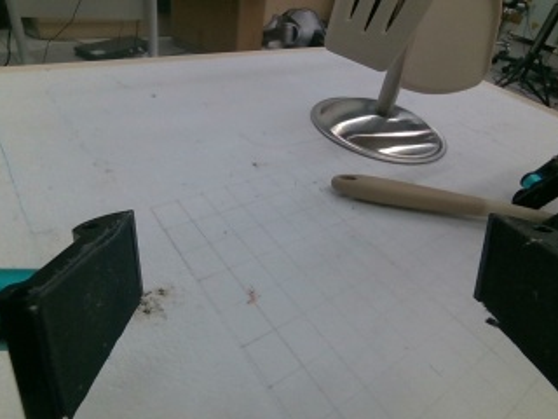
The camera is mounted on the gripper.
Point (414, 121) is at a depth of 428 millimeters.
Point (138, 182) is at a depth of 275 millimeters.
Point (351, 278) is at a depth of 235 millimeters.
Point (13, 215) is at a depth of 229 millimeters.
